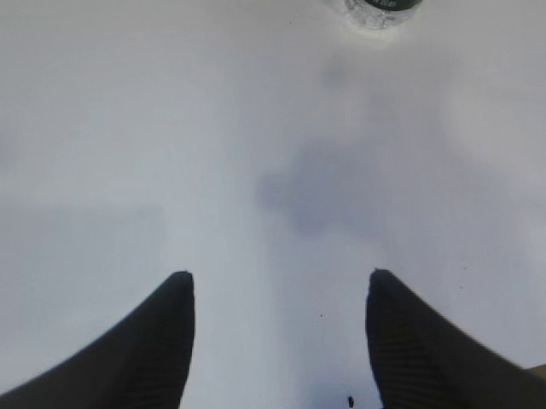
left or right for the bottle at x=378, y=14 right
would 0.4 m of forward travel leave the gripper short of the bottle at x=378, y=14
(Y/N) N
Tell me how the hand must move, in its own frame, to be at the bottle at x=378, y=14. 0.072 m right, 0.082 m up and 0.228 m forward
